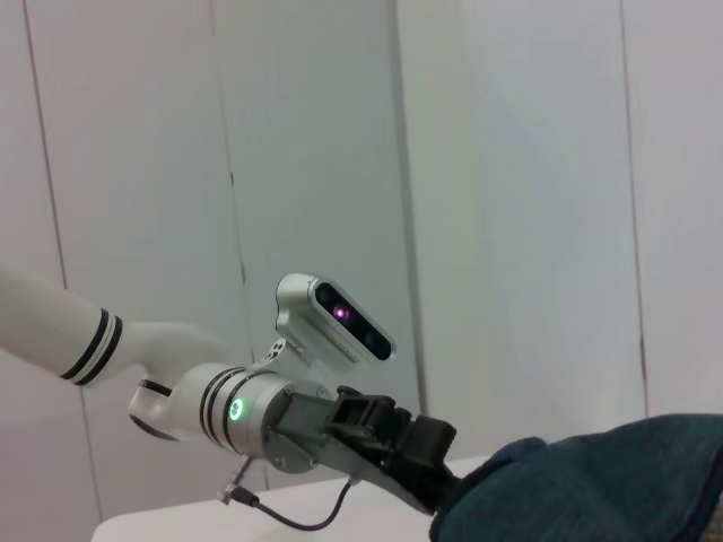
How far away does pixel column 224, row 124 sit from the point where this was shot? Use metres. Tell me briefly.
The camera sees pixel column 224, row 124 at a depth of 1.43 meters.
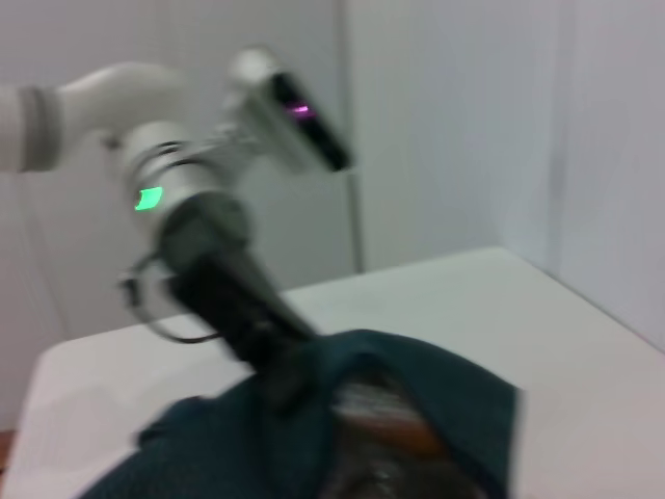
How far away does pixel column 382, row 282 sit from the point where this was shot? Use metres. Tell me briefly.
The camera sees pixel column 382, row 282 at a depth of 0.78 meters.
